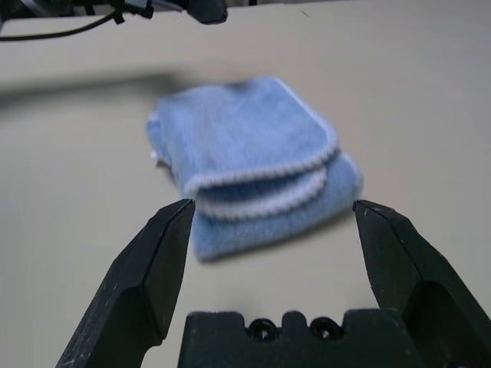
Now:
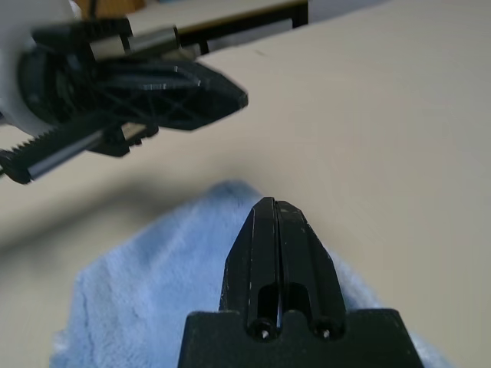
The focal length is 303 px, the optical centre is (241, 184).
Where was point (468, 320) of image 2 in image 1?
[371, 161]
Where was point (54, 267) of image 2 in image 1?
[122, 103]
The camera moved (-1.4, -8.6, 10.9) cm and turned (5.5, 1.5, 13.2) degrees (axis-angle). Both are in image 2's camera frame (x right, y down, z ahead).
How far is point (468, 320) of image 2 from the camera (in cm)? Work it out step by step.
In image 1: (371, 161)
Lens distortion: small
Without the rotation = (371, 161) rotated by (-5.5, -1.5, -13.2) degrees = (356, 162)
Parallax in y = 162 − 320 = -158 px
Pixels from centre = 162 − 184 = -22 px
Depth = (focal length × move down − pixels from centre × move ahead) ÷ parallax = (303 × (-8.6) − (-22) × 10.9) ÷ (-158) = (-2605.8 − (-239.8)) ÷ (-158) = -2366 ÷ (-158) = 15.0 cm
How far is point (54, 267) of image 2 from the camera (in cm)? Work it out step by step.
In image 1: (122, 103)
Lens distortion: small
Without the rotation = (122, 103) rotated by (-5.5, -1.5, -13.2) degrees = (103, 162)
Parallax in y = 162 − 267 = -105 px
Pixels from centre = 162 − 184 = -22 px
Depth = (focal length × move down − pixels from centre × move ahead) ÷ parallax = (303 × (-8.6) − (-22) × 10.9) ÷ (-105) = (-2605.8 − (-239.8)) ÷ (-105) = -2366 ÷ (-105) = 22.5 cm
